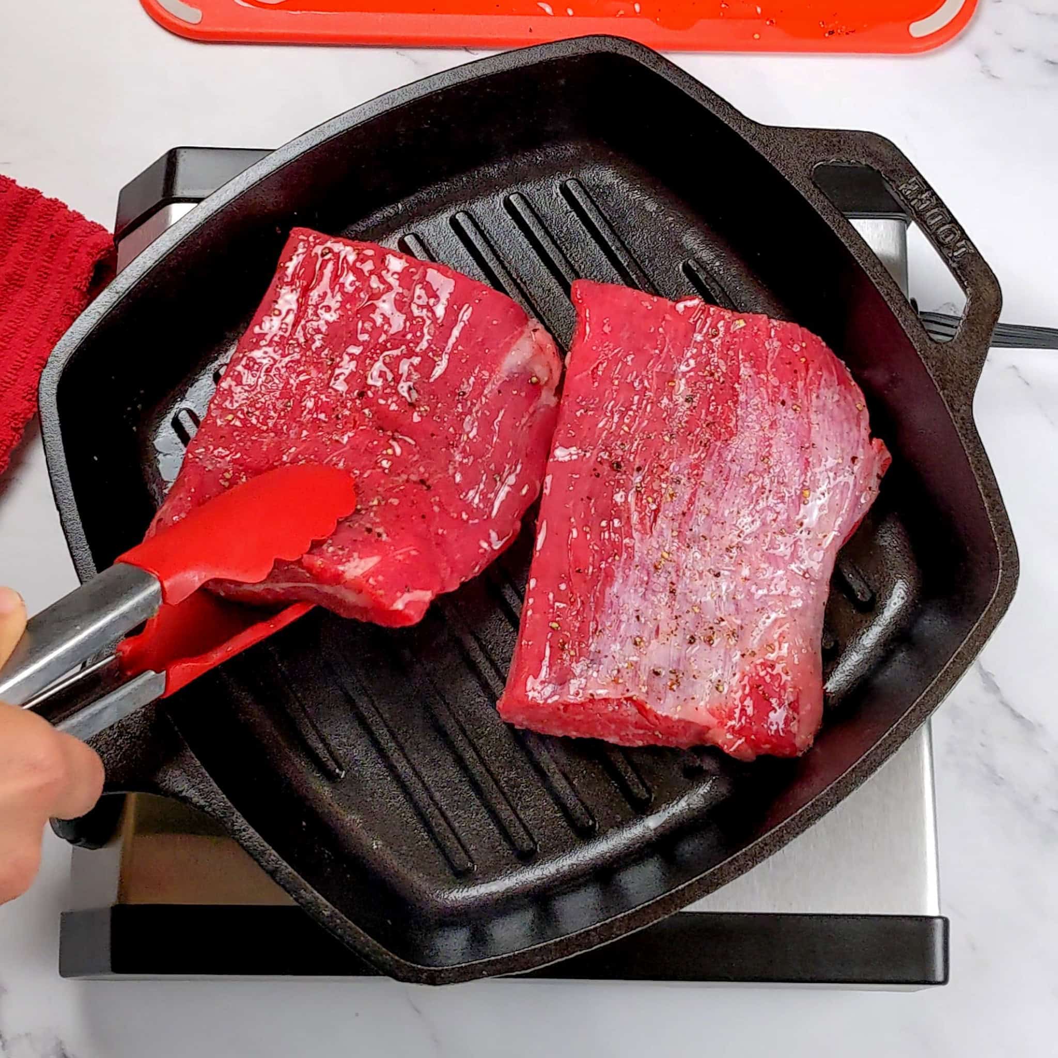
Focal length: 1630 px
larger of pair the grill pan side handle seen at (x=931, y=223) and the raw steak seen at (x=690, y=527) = the raw steak
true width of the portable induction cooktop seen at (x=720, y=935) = 288 mm
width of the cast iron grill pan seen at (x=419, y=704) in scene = 316 mm
